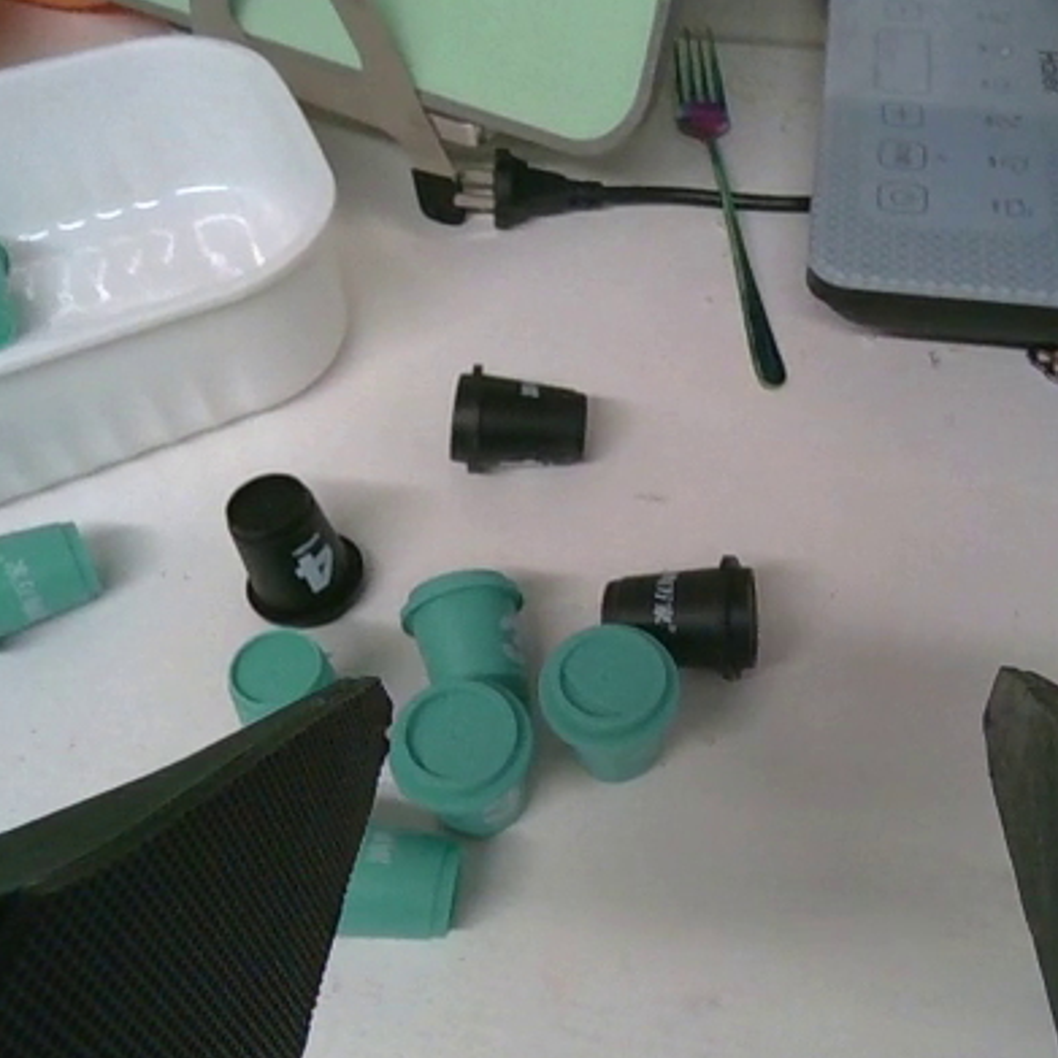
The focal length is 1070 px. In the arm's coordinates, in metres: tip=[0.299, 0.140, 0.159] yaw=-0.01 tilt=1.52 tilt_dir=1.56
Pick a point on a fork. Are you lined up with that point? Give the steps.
Fork: at (699, 98)
Going straight down, the gripper lands at: (680, 1002)
Offset right in the picture ≈ 0.009 m
Offset up in the picture ≈ 0.389 m
Picture right, in the arm's axes = (cos(yaw), sin(yaw)) = (cos(-0.01), sin(-0.01)) = (1.000, -0.010)
Picture up, in the arm's axes = (-sin(yaw), cos(yaw)) = (0.010, 1.000)
Move = offset right × picture right + offset up × picture up = 0.009 × (1.000, -0.010) + 0.389 × (0.010, 1.000) = (0.013, 0.389) m
New position = tip + move = (0.299, 0.140) + (0.013, 0.389) = (0.312, 0.529) m
Distance to move = √(0.013² + 0.389²) = 0.389 m
Lined up (within 0.02 m)? 0.389 ≥ 0.02, so no
